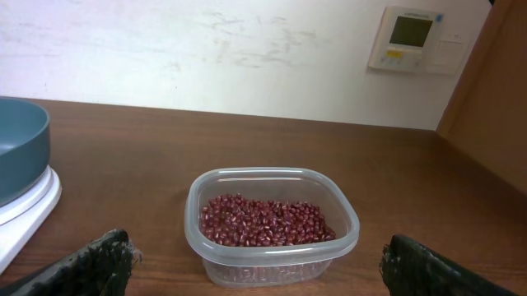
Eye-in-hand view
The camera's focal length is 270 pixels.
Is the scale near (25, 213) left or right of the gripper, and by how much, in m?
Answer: 0.243 m to the left
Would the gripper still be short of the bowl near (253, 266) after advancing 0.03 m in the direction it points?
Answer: yes
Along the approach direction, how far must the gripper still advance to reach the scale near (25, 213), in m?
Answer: roughly 0.145 m
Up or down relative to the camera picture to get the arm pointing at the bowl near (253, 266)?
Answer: down
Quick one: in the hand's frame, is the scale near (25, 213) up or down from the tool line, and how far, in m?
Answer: 0.103 m down
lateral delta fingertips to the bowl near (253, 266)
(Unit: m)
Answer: 0.007 m to the left
